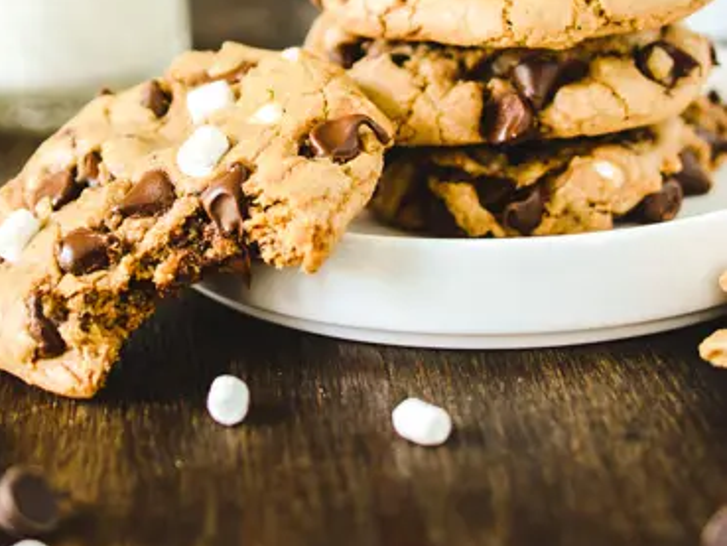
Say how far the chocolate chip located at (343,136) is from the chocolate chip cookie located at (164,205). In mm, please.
They're about 33 mm apart.
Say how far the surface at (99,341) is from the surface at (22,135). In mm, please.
They're about 156 mm apart.
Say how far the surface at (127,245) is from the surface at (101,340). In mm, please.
They're about 18 mm apart.
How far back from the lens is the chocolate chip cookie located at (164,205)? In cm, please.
Estimated at 44.5 cm.
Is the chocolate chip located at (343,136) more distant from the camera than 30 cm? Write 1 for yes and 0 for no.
1
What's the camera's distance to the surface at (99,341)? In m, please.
About 0.451 m from the camera.
